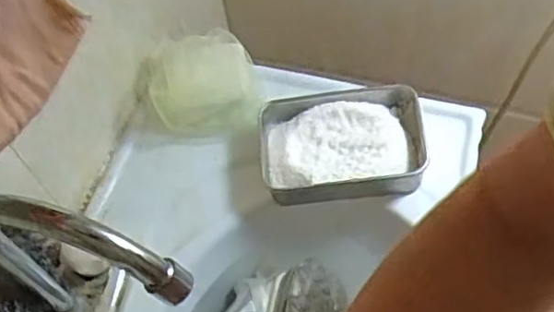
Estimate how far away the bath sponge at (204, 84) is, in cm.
63.6
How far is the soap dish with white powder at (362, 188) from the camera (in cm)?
60.4
